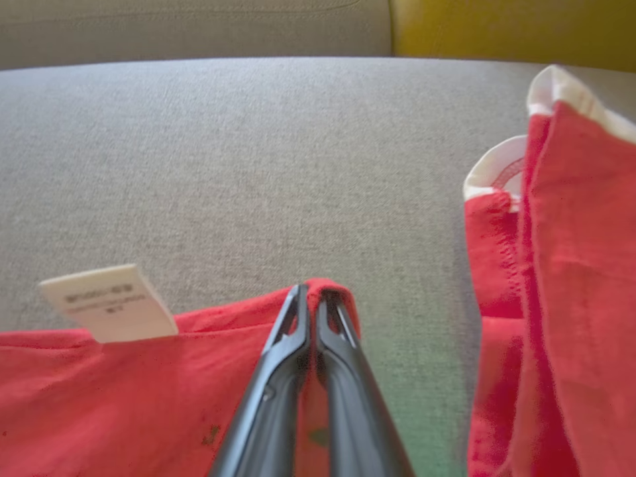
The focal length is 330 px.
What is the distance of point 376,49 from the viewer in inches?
15.33

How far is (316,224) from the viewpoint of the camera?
0.154 m

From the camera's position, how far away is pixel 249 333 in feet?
0.377

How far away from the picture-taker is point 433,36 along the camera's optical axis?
0.360m

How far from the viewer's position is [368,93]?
209 millimetres

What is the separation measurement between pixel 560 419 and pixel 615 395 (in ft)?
0.051

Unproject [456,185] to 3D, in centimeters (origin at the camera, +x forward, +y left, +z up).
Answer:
(16.8, -6.9, 2.6)

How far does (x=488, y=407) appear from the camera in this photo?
0.341 feet

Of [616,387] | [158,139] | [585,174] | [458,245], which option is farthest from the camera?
[158,139]

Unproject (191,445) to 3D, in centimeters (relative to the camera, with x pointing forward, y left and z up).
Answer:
(9.8, 4.1, -6.7)

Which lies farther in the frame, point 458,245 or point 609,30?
point 609,30

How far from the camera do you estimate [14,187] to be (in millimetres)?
166

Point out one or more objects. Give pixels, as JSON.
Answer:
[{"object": "white label", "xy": [108, 303]}]

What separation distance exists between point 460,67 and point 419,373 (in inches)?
8.12

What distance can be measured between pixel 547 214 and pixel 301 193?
0.100 metres

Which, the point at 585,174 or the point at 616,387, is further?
the point at 585,174

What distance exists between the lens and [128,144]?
0.597 feet

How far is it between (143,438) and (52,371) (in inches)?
1.72
